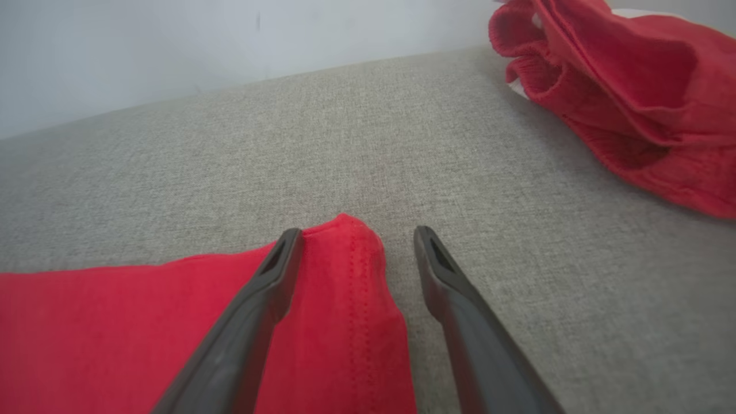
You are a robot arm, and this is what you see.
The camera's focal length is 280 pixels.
[INFO] the point at (612,161) distance from lens: 11.5 cm
[INFO] the point at (276,59) distance from lens: 34.7 cm
[INFO] the point at (579,152) distance from lens: 13.1 cm
[INFO] the point at (386,229) distance from lens: 11.2 cm
[INFO] the point at (130,28) distance from lens: 30.4 cm
